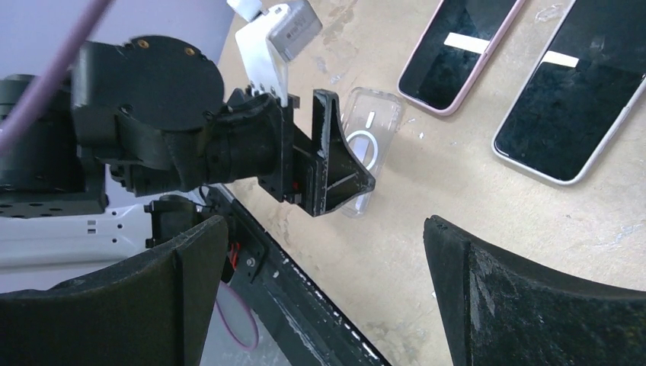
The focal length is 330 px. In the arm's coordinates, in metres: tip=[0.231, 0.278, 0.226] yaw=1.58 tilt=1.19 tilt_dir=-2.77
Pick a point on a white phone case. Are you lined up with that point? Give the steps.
White phone case: at (625, 112)
Spot straight below the gripper: (483, 230)
Gap right in the picture ~ 0.109 m
Gap up in the picture ~ 0.083 m
Picture right, in the arm's axes = (cos(yaw), sin(yaw)) = (cos(1.58), sin(1.58)) = (-0.009, 1.000)
Picture up, in the arm's axes = (-sin(yaw), cos(yaw)) = (-1.000, -0.009)
Move = gap right * picture right + gap up * picture up = 0.109 * (-0.009, 1.000) + 0.083 * (-1.000, -0.009) = (-0.084, 0.108) m
New position = tip + move = (0.231, 0.278) + (-0.084, 0.108) = (0.147, 0.386) m
Length of the move = sqrt((-0.084)**2 + 0.108**2) = 0.137 m
Lined up (within 0.02 m)? 0.137 >= 0.02, so no
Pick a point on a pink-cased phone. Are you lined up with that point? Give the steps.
Pink-cased phone: at (442, 112)
Spot straight below the gripper: (483, 230)
Gap right in the picture ~ -0.025 m
Gap up in the picture ~ 0.117 m
Picture right, in the arm's axes = (cos(yaw), sin(yaw)) = (cos(1.58), sin(1.58)) = (-0.009, 1.000)
Picture up, in the arm's axes = (-sin(yaw), cos(yaw)) = (-1.000, -0.009)
Move = gap right * picture right + gap up * picture up = -0.025 * (-0.009, 1.000) + 0.117 * (-1.000, -0.009) = (-0.117, -0.026) m
New position = tip + move = (0.231, 0.278) + (-0.117, -0.026) = (0.114, 0.252) m
Length of the move = sqrt((-0.117)**2 + (-0.026)**2) = 0.120 m
Lined up (within 0.02 m)? 0.120 >= 0.02, so no
